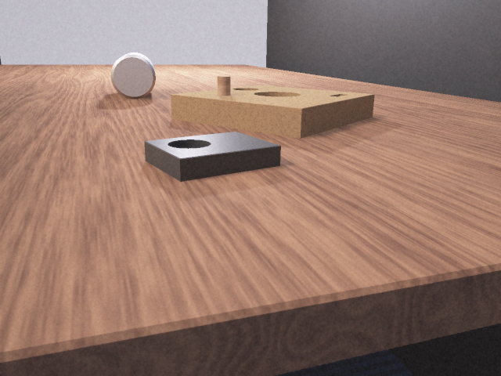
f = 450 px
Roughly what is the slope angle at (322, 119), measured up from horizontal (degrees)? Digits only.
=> 90
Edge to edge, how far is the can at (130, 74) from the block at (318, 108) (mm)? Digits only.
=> 158
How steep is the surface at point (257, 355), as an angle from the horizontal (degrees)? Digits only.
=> 90
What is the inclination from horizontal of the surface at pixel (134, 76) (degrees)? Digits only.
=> 90
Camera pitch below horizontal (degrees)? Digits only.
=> 18
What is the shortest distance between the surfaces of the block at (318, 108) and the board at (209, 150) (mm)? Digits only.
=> 75
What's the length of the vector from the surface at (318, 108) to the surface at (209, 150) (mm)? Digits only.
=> 173
